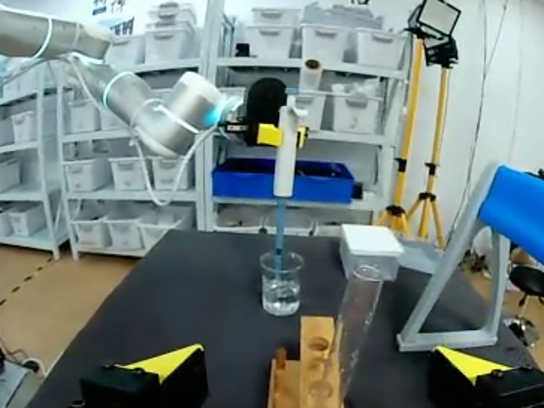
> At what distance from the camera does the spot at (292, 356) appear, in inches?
Roughly 15 in from the viewpoint.
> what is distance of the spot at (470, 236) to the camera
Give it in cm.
32 cm or so.
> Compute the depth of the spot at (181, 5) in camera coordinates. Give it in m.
Depth: 1.70 m.
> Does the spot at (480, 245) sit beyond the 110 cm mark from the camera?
yep
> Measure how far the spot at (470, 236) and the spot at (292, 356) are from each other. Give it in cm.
I'd say 27 cm.
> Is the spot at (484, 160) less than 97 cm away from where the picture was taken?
nope
